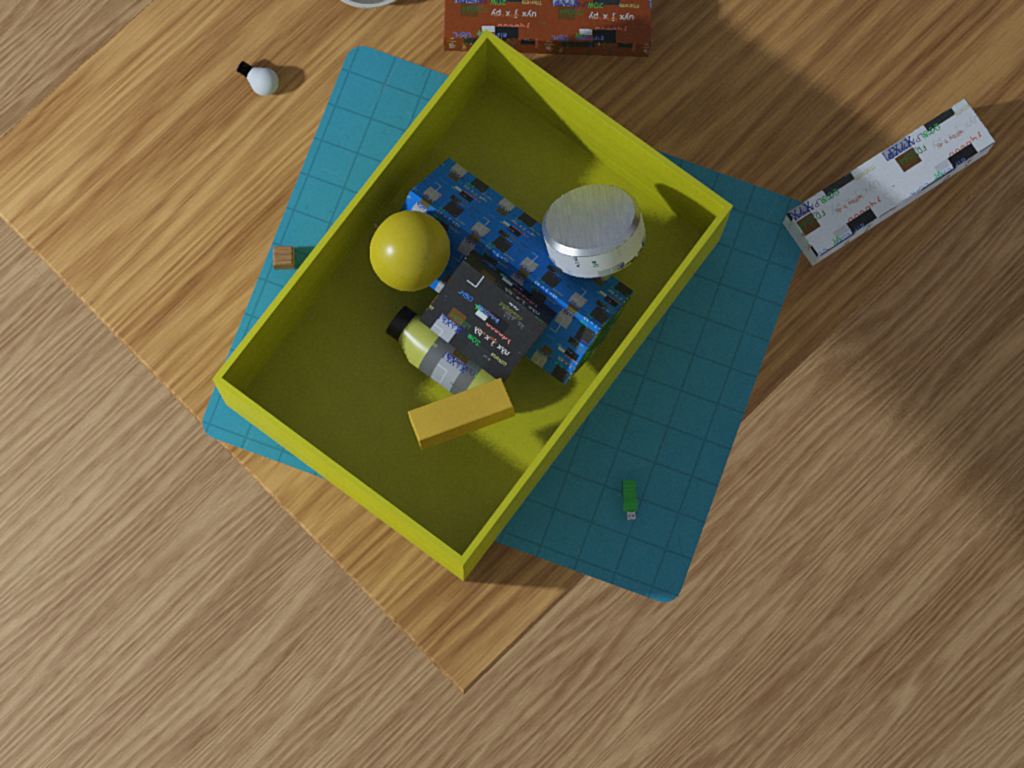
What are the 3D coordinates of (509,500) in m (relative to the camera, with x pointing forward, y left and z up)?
(2.081, 0.002, -0.096)

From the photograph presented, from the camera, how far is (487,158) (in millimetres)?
2256

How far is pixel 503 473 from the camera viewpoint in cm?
220.3

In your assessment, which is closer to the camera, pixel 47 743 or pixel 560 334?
pixel 560 334

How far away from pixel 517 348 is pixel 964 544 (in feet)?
3.39

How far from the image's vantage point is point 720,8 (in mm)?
2289

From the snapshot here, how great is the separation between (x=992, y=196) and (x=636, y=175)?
0.97m

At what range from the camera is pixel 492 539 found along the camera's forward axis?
7.115 feet

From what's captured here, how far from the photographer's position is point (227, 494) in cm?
298.4

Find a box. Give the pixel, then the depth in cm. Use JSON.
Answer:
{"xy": [487, 316], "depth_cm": 212.3}

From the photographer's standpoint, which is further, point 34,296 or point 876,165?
point 34,296

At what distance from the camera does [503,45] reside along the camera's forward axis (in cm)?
215.4

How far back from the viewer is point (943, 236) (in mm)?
3056

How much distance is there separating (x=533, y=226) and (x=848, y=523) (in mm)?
940

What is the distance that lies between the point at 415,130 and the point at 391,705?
3.261ft

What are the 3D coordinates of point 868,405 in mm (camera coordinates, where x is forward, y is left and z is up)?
(3015, -426, -26)

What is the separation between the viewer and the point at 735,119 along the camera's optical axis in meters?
2.27
